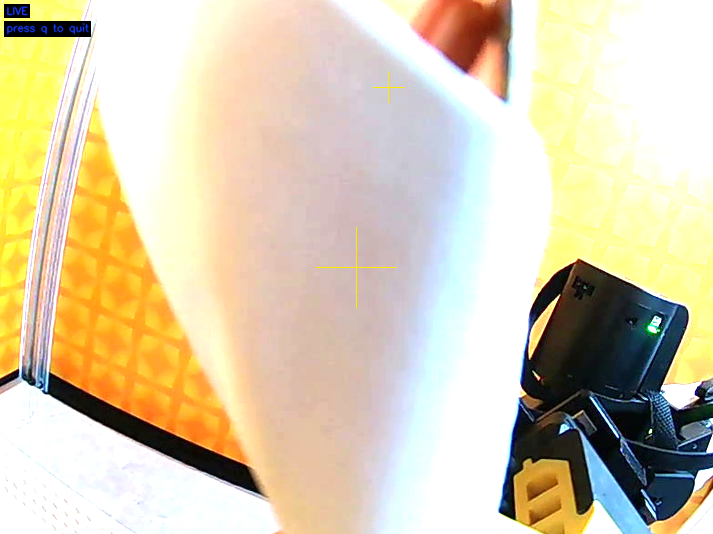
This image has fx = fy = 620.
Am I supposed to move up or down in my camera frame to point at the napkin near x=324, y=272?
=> Up
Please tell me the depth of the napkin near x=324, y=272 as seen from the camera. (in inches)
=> 1.7 in
